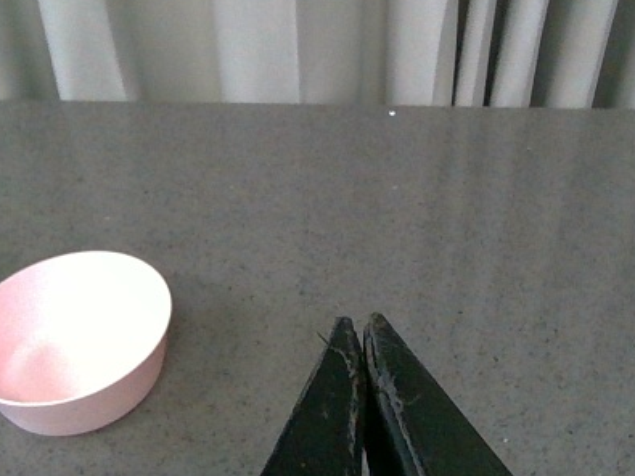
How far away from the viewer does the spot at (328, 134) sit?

63.1 cm.

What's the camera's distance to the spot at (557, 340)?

41.9 cm.

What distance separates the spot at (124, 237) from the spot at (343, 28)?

31.8 cm.

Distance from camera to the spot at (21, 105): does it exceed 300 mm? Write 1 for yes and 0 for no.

1

